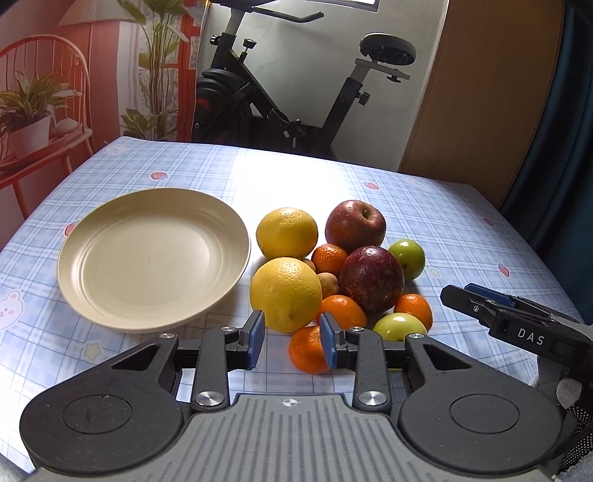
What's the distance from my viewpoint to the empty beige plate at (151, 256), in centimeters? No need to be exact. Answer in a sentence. The distance between the lens and the empty beige plate at (151, 256) is 25 centimeters.
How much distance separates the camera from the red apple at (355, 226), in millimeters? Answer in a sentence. The red apple at (355, 226) is at a depth of 268 millimeters.
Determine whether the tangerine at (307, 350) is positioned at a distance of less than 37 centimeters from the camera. yep
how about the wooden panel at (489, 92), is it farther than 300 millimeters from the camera yep
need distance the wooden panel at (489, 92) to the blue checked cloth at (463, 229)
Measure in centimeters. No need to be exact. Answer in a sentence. distance from the wooden panel at (489, 92) to the blue checked cloth at (463, 229) is roughly 39 centimeters
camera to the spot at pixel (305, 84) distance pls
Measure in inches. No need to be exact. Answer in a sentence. The depth of the spot at pixel (305, 84) is 46 inches.
